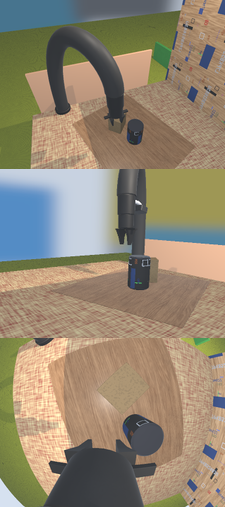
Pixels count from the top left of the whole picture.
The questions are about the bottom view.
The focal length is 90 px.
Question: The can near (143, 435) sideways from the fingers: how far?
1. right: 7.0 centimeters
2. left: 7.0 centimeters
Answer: 1

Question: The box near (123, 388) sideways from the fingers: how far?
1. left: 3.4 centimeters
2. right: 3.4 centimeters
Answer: 2

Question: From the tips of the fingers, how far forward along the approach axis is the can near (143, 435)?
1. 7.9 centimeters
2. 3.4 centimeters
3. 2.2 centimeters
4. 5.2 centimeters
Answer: 2

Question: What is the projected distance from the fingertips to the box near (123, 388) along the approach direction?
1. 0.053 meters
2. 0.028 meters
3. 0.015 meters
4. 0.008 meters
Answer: 1

